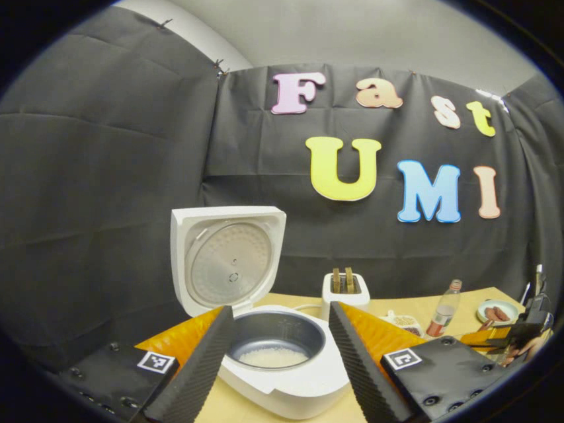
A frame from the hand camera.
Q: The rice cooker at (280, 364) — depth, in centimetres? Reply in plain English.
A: Estimated at 35.5 cm.
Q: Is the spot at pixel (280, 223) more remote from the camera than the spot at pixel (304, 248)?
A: nope
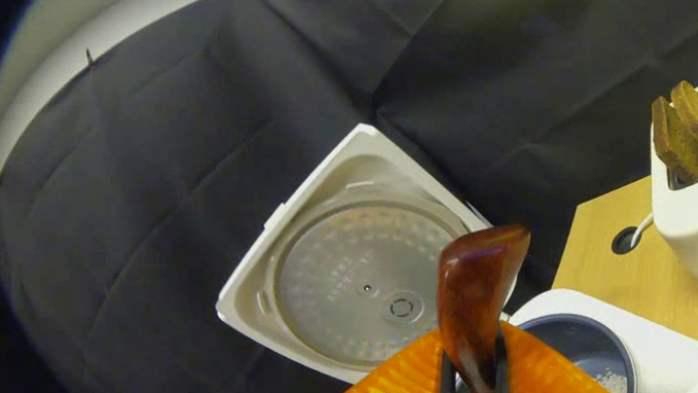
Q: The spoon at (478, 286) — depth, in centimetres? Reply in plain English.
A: Estimated at 8.5 cm.
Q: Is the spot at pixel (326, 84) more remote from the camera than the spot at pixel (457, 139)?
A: yep
